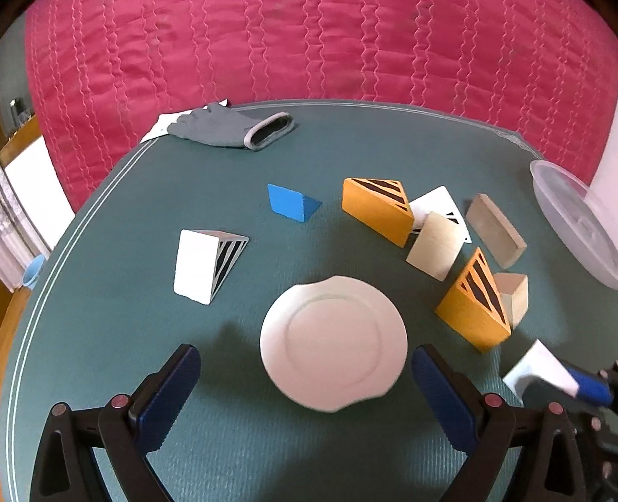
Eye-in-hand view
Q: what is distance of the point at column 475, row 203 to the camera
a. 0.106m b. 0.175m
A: b. 0.175m
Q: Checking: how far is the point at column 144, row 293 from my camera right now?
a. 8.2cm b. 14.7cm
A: b. 14.7cm
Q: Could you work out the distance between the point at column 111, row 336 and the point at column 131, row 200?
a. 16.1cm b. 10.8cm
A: a. 16.1cm
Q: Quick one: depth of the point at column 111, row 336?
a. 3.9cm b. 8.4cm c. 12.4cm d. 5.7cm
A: c. 12.4cm
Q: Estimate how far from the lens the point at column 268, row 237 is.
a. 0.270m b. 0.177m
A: b. 0.177m
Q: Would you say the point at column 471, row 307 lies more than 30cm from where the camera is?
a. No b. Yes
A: a. No
